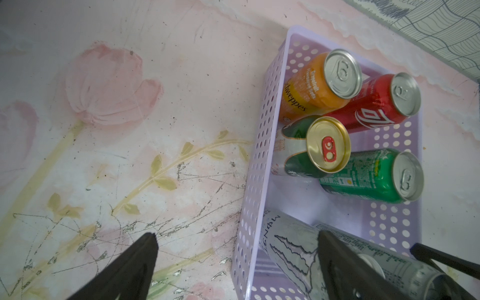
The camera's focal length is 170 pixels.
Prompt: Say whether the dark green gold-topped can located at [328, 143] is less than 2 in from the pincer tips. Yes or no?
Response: no

